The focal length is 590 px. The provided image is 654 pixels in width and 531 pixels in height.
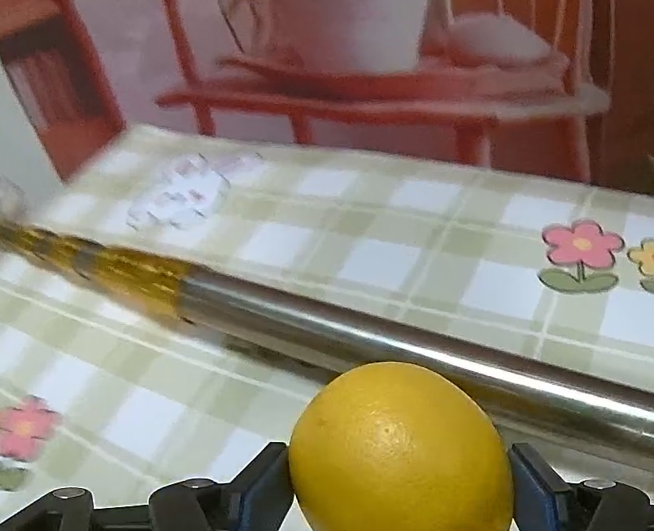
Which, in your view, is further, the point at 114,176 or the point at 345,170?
the point at 114,176

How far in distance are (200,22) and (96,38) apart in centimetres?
14.6

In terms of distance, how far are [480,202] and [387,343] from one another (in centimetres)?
12.8

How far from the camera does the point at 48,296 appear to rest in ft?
1.149

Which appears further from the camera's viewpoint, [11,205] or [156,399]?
[11,205]

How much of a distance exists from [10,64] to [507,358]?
0.736m

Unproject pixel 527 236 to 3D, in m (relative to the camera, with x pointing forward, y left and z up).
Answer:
(0.291, -0.101, 0.016)

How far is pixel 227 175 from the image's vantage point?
403 mm

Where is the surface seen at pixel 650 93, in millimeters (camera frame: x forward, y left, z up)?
(421, -258, 147)

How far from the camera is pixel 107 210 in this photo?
41.1 cm

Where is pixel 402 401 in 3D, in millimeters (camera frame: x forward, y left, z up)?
(120, -15, -28)

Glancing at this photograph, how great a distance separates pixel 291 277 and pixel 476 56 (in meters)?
0.278

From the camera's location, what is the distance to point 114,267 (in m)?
0.318

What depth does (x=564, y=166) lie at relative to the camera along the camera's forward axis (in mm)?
499

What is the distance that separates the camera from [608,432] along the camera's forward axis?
179 mm

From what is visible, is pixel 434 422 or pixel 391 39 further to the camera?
pixel 391 39

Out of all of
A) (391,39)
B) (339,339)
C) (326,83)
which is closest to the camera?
(339,339)

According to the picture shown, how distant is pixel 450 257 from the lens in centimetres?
29.1

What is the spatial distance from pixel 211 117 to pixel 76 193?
0.219 metres

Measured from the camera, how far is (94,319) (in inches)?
12.64

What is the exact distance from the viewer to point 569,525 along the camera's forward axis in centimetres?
8.7

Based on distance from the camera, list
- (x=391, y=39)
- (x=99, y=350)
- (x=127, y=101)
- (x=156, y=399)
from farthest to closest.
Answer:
(x=127, y=101)
(x=391, y=39)
(x=99, y=350)
(x=156, y=399)

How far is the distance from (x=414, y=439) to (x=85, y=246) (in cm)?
28.3
